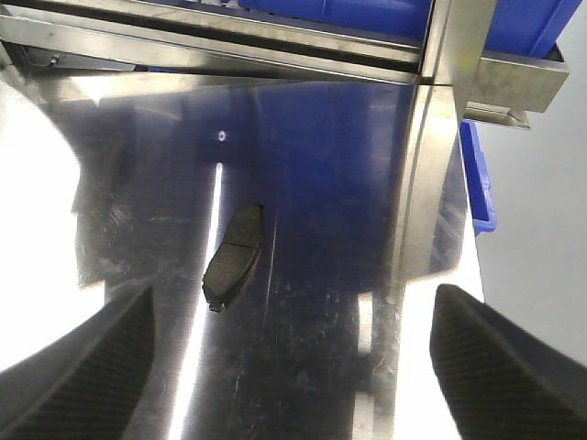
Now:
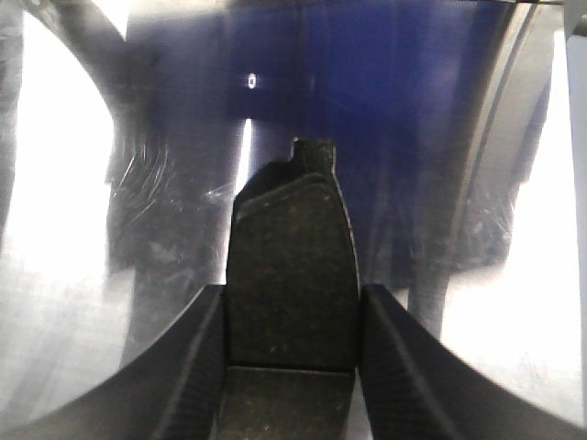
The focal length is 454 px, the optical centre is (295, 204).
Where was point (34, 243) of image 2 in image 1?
out of view
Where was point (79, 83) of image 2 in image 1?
[49, 135]
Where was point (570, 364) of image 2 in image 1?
hidden
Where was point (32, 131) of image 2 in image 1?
[0, 171]
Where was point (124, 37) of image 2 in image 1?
[97, 104]
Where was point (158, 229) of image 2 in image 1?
[108, 245]
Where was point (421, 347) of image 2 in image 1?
on the gripper
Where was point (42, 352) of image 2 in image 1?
out of view
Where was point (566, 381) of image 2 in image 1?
hidden
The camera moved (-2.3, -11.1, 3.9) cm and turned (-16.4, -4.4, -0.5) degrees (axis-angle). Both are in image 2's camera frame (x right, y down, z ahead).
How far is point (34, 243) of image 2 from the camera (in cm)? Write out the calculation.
Match in image 1: out of view, so can't triangulate
Depth by eye ≈ 40.5 cm
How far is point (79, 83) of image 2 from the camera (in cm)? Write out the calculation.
Match in image 1: (49, 135)
Lens distortion: small
With the camera's turn undone = (49, 135) rotated by (16.4, 4.4, 0.5) degrees = (74, -5)
Parallax in y = -5 - 83 = -88 px
Pixels from centre = -5 - 204 = -209 px
Depth = (focal length × move down - pixels from centre × move ahead) / parallax = (454 × (-11.1) - (-209) × 3.9) / (-88) = (-5039.4 - (-815.1)) / (-88) = -4224.3 / (-88) = 48.0 cm
